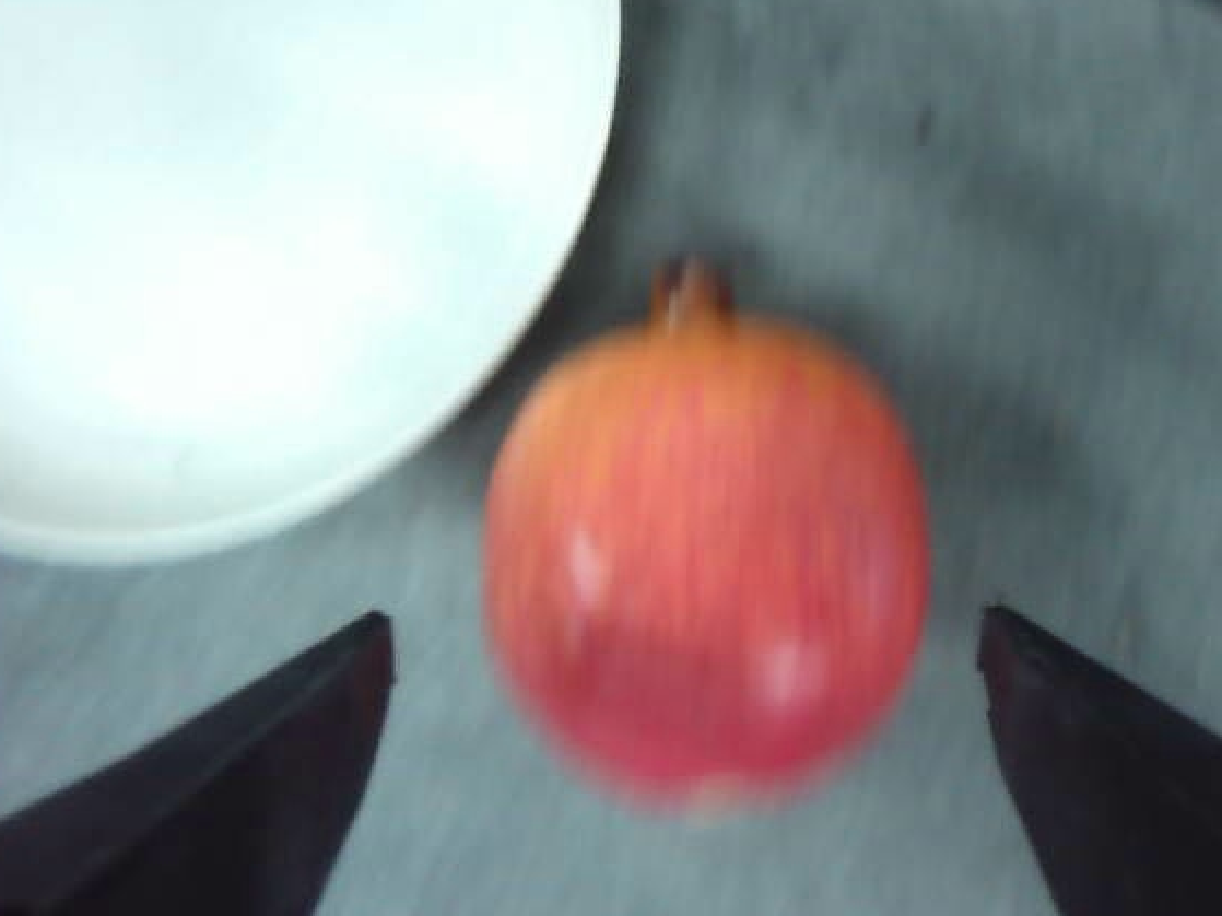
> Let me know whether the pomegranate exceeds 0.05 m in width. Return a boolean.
True
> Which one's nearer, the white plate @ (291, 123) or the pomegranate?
The pomegranate
